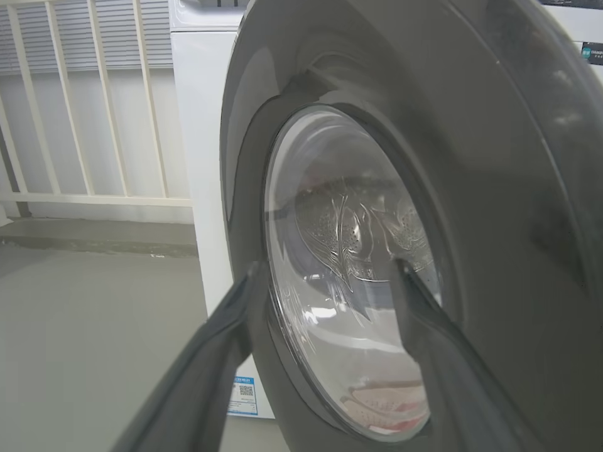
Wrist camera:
camera to the spot at (x=154, y=226) distance pls
(in centimeters) Format: JSON
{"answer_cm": 133}
Estimate depth: the spot at (x=11, y=401). (in centimeters) Format: JSON
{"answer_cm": 67}
Depth-wise, the spot at (x=5, y=393) or the spot at (x=121, y=191): which comes first? Format: JSON
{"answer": "spot at (x=5, y=393)"}
Where along the depth axis is the spot at (x=19, y=240), counting from the camera, in centimeters? Format: JSON
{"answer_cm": 132}
Quick one: the spot at (x=68, y=203) nearer the lens than the spot at (x=95, y=140)? Format: JSON
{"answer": false}
Please determine how far apart the spot at (x=5, y=393) and the spot at (x=19, y=240) are. (in centimeters) Format: JSON
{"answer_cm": 88}
